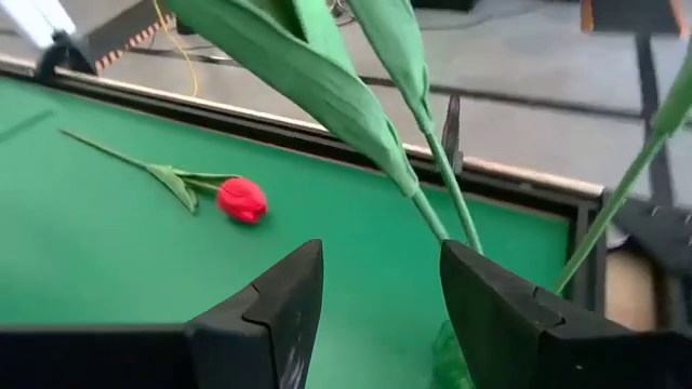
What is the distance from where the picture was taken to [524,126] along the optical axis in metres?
1.56

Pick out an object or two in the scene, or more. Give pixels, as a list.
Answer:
- raised frame rail (323, 129)

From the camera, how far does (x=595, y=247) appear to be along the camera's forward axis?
9.94 inches

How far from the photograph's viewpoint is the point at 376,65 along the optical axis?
207.8cm

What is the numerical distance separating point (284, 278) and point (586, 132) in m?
1.78

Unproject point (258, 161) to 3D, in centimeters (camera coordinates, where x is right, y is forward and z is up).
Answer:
(-9.6, 36.7, 3.8)

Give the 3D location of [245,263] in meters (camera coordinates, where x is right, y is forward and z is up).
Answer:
(-0.088, 0.292, -0.055)

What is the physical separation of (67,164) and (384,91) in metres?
1.67

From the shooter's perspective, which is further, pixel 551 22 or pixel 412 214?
pixel 551 22

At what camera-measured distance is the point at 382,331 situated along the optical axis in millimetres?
245

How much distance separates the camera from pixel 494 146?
1.51 metres

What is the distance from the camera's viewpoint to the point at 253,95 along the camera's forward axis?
6.749ft

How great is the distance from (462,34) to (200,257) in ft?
7.52

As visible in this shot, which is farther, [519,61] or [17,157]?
[519,61]

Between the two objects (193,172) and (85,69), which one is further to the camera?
(85,69)

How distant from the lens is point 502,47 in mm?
2000

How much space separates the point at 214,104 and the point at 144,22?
326.1 centimetres

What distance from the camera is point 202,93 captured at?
2142mm
